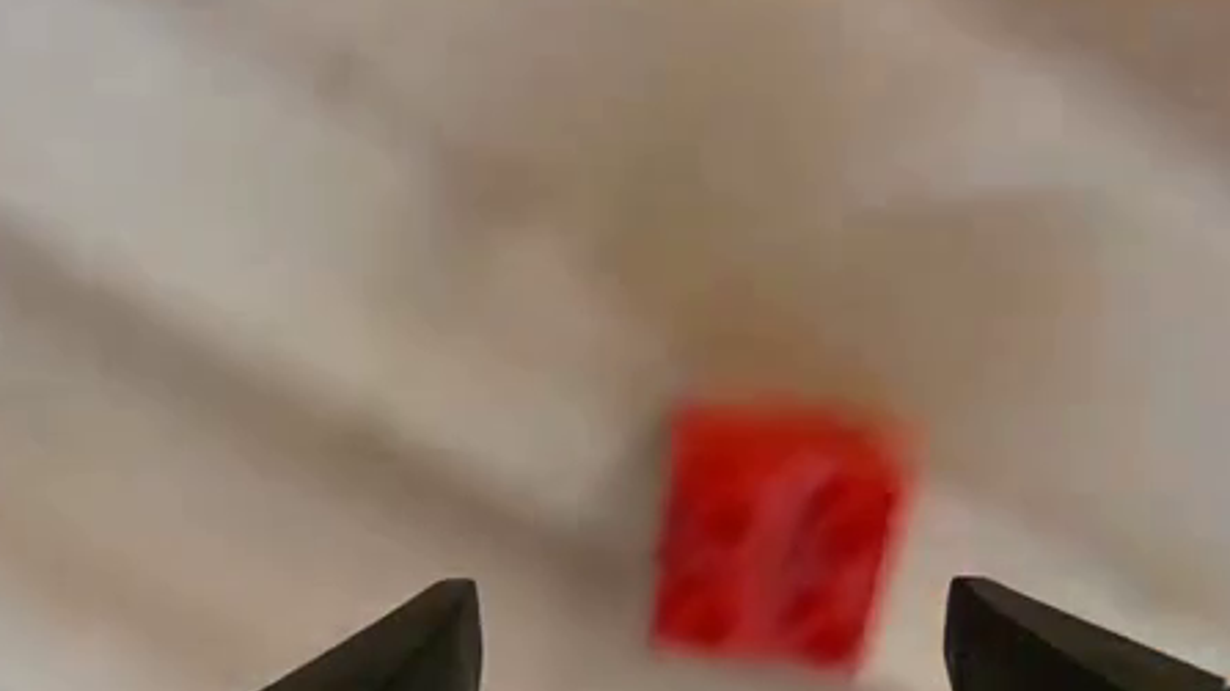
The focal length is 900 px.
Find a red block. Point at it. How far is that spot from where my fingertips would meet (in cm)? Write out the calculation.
Where the fingertips would meet: pixel (725, 616), depth: about 10.9 cm
Red block: pixel (791, 477), depth: about 12.0 cm
Forward = object depth - fingertip depth = 12.0 - 10.9 = 1.1 cm
Right of the fingertips: about 1.0 cm
Down from the fingertips: about -1.7 cm
Distance = sqrt(forward^2 + right^2 + down^2) = sqrt(1.1^2 + 1.0^2 + (-1.7)^2) = 2.3 cm
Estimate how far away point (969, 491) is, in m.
0.136
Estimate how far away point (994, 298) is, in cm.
12.3
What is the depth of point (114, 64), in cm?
11.9
